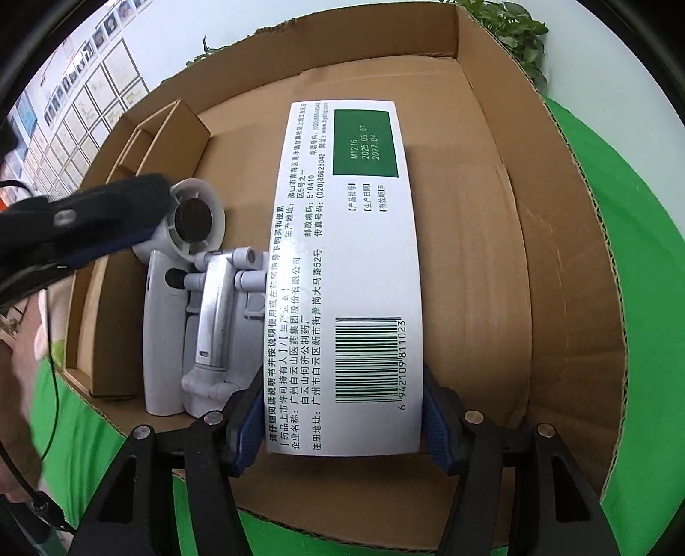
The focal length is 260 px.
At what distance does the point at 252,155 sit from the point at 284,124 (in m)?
0.040

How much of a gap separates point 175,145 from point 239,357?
0.196 metres

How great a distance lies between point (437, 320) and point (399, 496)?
3.32 inches

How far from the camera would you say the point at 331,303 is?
9.8 cm

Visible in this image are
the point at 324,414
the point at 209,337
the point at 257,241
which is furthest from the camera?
the point at 257,241

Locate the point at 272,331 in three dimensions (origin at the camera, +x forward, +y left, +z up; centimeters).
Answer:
(9.6, 2.6, -1.2)

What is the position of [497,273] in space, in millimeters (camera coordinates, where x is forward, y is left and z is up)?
(121, -81, 13)

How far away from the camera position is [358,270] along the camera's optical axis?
3.93 inches

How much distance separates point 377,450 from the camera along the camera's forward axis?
9.1 centimetres

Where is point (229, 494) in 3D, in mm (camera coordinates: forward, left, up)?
(47, 28, -48)

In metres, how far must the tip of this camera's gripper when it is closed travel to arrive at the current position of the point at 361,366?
0.037

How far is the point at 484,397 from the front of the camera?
0.365 feet

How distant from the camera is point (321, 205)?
0.342ft

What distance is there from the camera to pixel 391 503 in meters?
0.074

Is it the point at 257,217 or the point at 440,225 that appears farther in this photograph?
the point at 257,217

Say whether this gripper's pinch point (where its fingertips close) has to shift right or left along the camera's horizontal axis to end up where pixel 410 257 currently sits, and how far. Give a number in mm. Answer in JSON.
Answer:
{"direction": "right", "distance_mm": 26}

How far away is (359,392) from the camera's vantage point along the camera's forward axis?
0.307 ft

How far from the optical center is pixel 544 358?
0.093 meters

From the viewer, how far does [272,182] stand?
0.571 feet

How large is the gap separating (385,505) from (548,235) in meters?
0.130

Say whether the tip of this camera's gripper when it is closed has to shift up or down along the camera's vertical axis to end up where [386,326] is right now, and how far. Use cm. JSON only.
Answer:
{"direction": "up", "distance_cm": 2.6}

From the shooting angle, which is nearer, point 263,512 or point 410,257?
point 263,512

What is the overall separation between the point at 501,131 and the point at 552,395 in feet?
0.500

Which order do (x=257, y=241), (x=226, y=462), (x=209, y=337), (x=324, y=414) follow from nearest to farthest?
(x=226, y=462)
(x=324, y=414)
(x=209, y=337)
(x=257, y=241)

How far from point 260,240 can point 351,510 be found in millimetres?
156

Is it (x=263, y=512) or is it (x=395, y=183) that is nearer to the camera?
(x=263, y=512)

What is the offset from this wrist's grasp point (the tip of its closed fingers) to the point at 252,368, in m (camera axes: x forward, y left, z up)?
(0.005, 0.050, -0.002)
